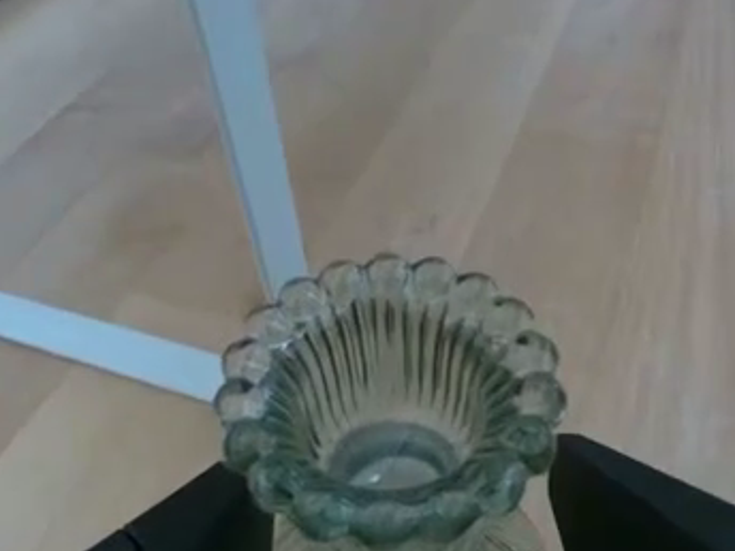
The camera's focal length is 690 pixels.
- In this picture, how far from the camera is the vase located at (392, 398)?
a) 17cm b) 10cm
- b
